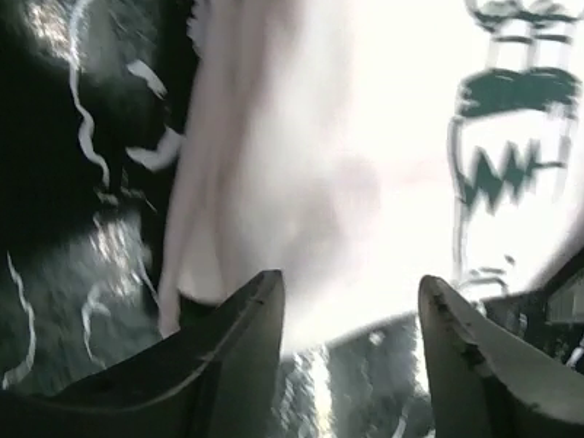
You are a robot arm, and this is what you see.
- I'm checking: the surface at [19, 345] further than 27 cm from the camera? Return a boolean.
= False
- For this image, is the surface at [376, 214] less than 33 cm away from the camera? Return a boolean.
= True
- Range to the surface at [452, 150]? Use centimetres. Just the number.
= 18.6
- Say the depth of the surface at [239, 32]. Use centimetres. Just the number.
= 14.8
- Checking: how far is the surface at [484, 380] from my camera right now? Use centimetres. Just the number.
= 8.0
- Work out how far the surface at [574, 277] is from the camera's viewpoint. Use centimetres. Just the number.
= 25.5
